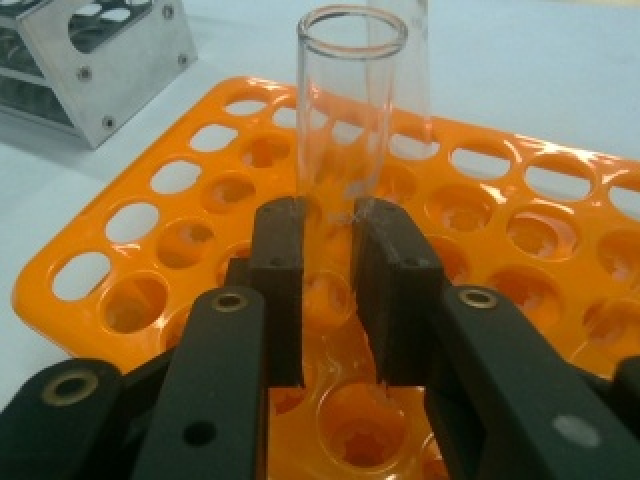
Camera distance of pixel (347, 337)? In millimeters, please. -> About 92 mm
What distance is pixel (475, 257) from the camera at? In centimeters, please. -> About 11.5 cm
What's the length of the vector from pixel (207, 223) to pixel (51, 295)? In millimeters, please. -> About 48 mm
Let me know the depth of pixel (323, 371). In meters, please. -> About 0.088 m
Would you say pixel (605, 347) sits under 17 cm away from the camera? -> Yep
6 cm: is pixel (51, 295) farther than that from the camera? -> Yep
